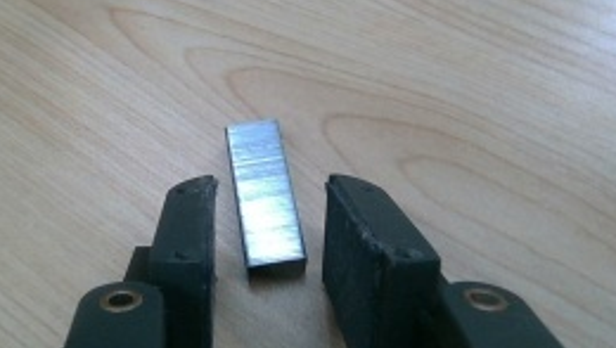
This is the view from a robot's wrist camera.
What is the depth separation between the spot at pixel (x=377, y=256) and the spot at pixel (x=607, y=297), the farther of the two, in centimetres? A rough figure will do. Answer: 4 cm
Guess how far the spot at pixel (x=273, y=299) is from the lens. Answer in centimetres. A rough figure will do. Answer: 11 cm
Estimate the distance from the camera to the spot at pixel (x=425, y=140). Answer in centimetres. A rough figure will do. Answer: 13 cm
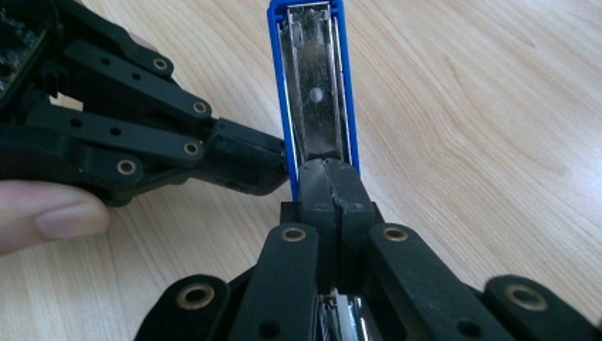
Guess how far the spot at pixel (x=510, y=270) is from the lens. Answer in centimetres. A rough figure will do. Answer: 15 cm
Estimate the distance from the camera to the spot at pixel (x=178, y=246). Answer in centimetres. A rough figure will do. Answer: 16 cm
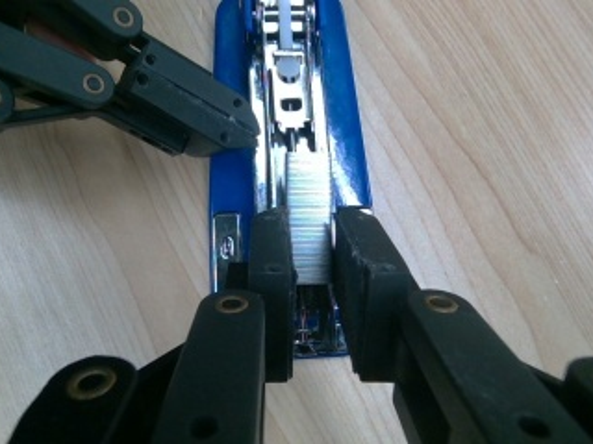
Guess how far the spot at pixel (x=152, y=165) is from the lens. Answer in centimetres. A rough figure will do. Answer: 15 cm
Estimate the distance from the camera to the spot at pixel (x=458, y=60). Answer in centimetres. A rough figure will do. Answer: 16 cm
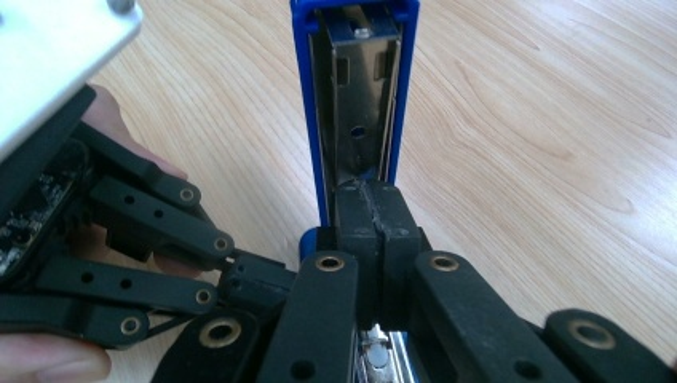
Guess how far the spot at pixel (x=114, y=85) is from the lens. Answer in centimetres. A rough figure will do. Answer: 24 cm
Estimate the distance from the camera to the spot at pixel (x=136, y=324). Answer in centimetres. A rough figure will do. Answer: 10 cm
